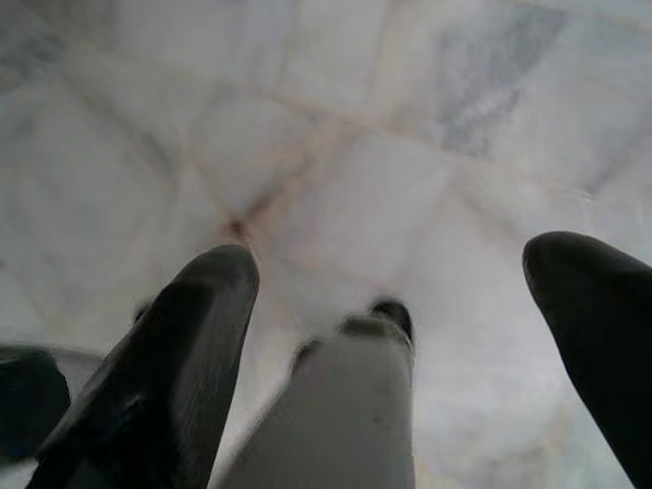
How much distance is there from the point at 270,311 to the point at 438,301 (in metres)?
0.26

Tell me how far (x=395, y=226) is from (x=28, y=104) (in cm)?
85.1

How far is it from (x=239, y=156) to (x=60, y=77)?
21.06 inches

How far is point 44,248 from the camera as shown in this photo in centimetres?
83.5

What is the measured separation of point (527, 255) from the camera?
10.3cm

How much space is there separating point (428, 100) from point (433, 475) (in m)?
0.55

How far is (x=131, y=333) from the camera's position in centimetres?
6.6

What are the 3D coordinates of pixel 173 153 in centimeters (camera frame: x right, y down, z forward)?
(-26.7, -14.8, 72.1)

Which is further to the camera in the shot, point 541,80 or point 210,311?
point 541,80

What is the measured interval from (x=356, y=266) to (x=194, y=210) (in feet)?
0.93

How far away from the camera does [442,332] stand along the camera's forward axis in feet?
1.95

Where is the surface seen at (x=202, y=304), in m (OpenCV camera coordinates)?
(-0.021, 0.012, 0.071)

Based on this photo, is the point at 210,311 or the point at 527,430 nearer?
the point at 210,311

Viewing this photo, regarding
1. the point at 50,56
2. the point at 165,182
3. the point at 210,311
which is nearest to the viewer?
the point at 210,311

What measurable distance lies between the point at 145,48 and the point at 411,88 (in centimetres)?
56.3

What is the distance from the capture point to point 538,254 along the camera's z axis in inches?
3.83

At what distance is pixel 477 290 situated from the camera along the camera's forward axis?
590 millimetres

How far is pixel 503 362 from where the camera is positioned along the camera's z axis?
580 mm

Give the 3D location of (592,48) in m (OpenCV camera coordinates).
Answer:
(0.378, -0.268, 0.578)

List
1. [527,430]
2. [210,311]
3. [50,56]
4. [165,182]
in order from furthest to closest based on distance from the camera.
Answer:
[50,56], [165,182], [527,430], [210,311]

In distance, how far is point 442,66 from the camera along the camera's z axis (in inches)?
24.09

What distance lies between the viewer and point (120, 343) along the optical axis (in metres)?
0.07

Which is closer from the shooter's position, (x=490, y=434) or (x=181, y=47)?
(x=490, y=434)
